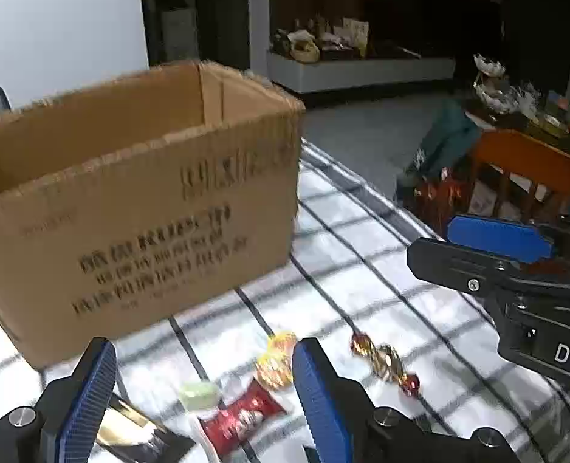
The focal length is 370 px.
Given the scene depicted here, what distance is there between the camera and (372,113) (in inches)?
102.43

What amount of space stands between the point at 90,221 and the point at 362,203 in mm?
311

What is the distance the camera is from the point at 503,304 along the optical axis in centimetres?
10.6

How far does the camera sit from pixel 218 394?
8.94 inches

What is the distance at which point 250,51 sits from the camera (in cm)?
263.6

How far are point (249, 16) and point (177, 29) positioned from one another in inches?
39.16

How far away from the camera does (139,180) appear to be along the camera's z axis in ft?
0.623

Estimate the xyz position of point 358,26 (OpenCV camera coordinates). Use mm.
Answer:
(585, -1438, 2346)

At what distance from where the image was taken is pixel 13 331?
18.8cm

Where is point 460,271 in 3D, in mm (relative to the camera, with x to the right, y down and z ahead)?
(72, 15, 138)

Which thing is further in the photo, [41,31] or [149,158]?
[41,31]

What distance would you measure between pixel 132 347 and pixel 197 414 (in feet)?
0.246

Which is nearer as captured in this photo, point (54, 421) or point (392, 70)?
point (54, 421)

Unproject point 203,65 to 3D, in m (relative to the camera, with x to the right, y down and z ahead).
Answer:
(-0.069, -0.155, 0.319)

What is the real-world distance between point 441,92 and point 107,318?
3.788 m

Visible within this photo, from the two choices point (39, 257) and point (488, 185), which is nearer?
point (39, 257)

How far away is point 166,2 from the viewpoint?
2.982 metres

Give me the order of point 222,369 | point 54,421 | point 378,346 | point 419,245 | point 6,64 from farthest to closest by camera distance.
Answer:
point 6,64 > point 378,346 > point 222,369 > point 419,245 > point 54,421

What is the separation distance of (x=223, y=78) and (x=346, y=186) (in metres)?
0.204

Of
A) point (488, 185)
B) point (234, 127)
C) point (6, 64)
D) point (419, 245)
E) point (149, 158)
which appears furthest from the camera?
point (488, 185)

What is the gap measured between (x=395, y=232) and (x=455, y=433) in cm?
21.8

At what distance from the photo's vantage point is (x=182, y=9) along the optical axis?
2.961m

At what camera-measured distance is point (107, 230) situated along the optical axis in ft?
0.637
